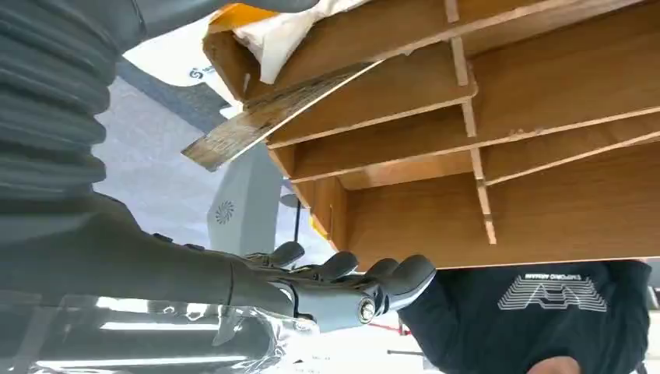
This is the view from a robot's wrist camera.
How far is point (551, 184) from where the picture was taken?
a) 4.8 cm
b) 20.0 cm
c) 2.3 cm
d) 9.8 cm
b)
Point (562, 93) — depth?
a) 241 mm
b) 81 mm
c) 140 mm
c)
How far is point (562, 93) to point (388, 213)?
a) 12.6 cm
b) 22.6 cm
a)
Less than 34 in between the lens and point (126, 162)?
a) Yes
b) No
b)
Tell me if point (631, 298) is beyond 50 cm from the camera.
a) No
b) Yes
b)
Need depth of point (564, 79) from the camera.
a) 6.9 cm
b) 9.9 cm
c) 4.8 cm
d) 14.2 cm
d)
